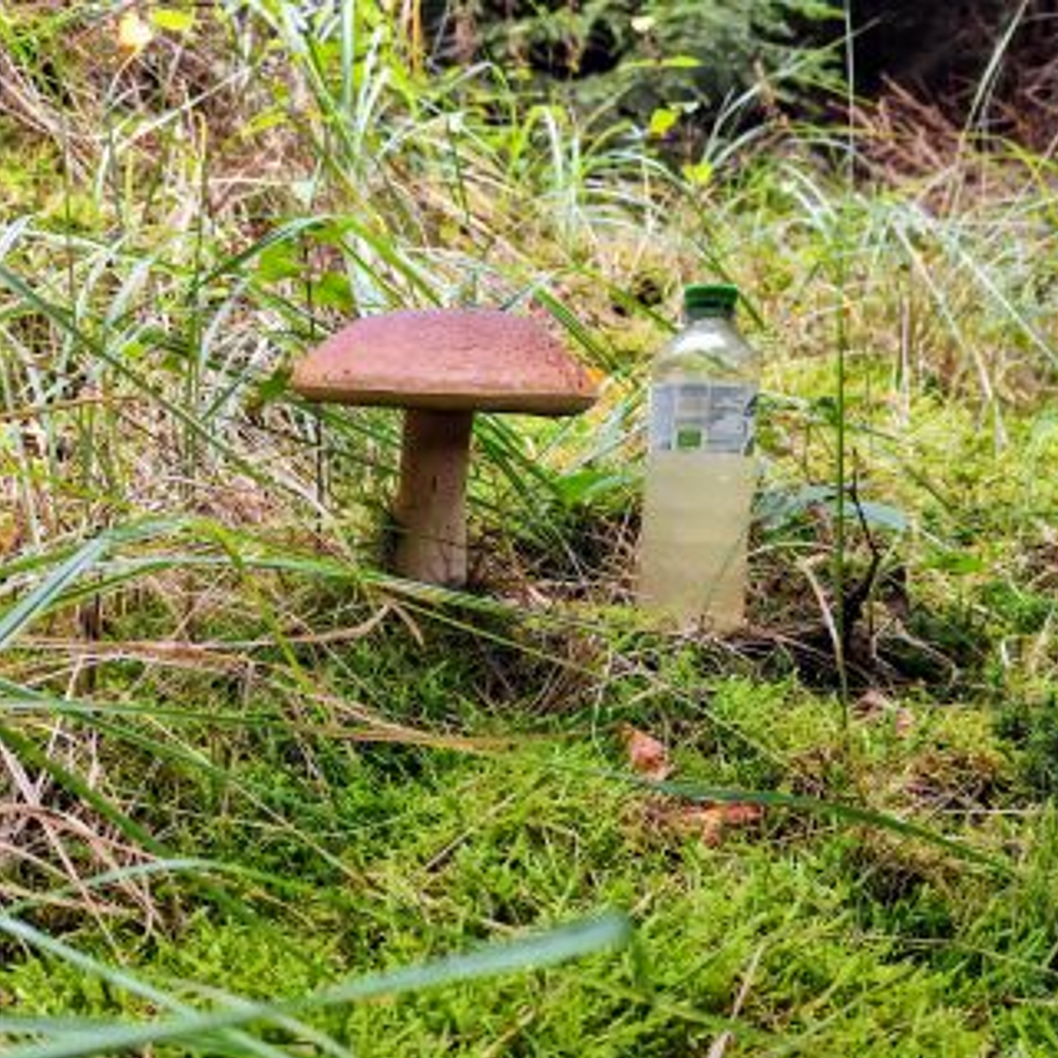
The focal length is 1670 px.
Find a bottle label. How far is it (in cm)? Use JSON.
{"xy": [702, 418], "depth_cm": 108.7}
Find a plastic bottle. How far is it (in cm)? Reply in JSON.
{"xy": [699, 467], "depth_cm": 109.9}
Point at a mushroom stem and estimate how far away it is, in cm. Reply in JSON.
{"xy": [434, 497], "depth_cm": 105.7}
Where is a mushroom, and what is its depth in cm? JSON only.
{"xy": [444, 408], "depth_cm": 100.9}
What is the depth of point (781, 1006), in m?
0.747
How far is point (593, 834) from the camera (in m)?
0.840
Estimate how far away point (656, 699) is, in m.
0.978
